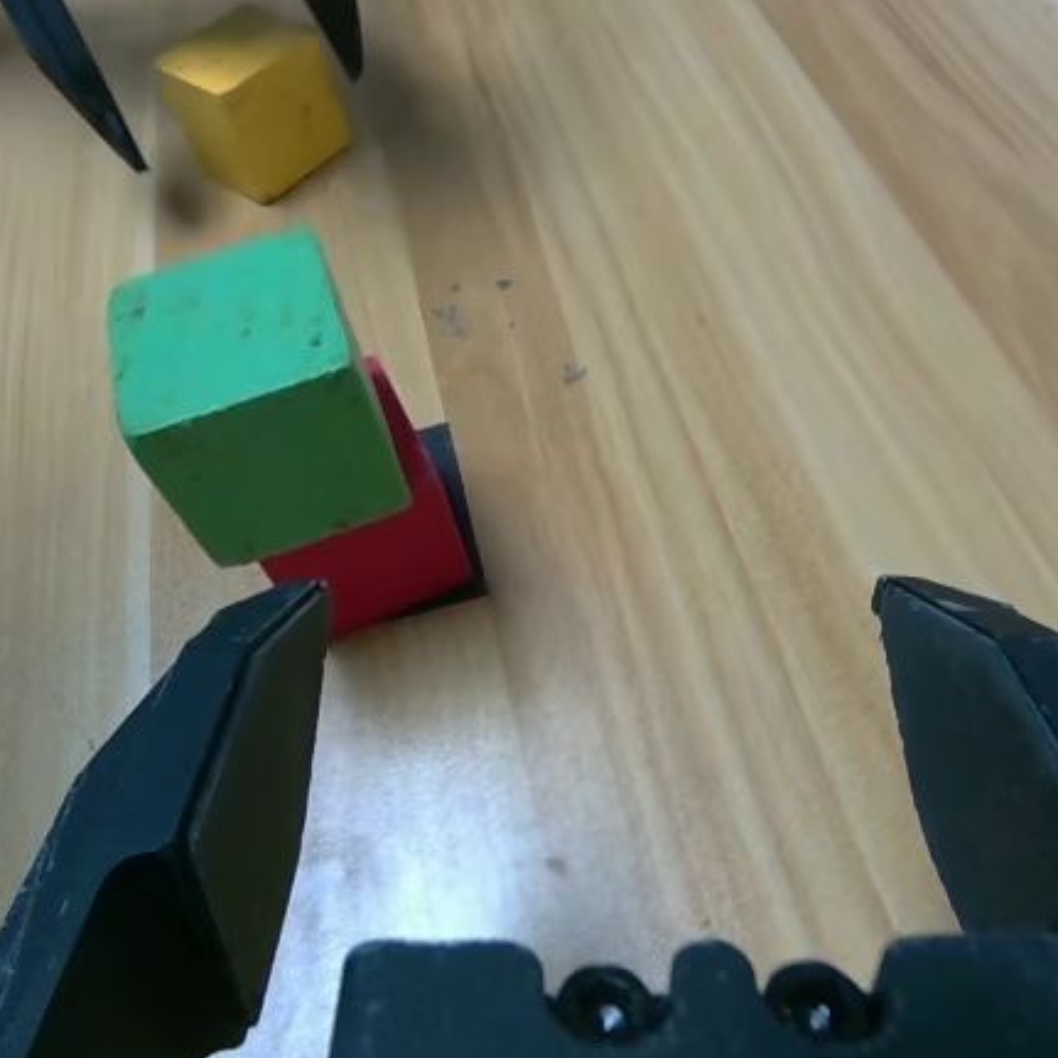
Operator: Would carrying the green block at [251, 418] to the yellow block at [251, 92] move it farther from the camera or closer to the camera?
Robot: Farther
Operator: Would the yellow block at [251, 92] have to shift to the right or to the left to be centred horizontally in the shot?
Robot: Right
Operator: is a 90 mm opening between the fingers too small for the green block at [251, 418]?
Robot: No
